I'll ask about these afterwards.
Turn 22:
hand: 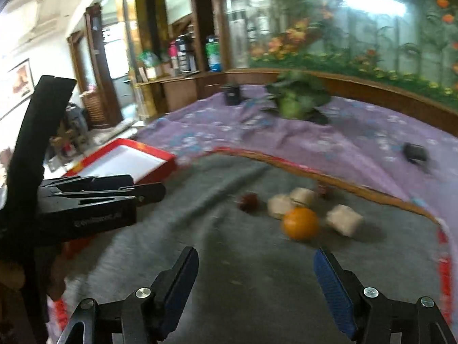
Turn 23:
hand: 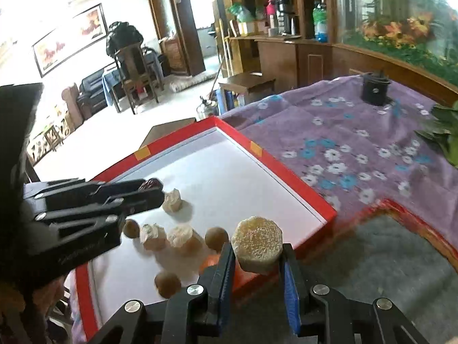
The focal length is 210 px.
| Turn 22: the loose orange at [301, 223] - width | 3.8 cm. |
